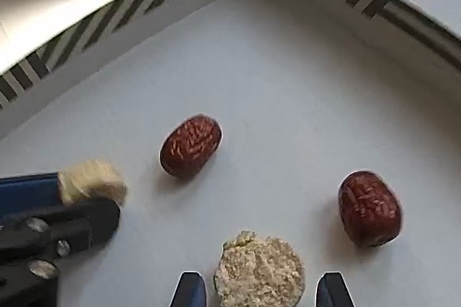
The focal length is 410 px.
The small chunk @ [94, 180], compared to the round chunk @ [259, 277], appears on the left side in the image.
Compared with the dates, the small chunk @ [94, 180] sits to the left in the photo.
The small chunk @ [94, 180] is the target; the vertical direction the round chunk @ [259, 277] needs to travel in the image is up.
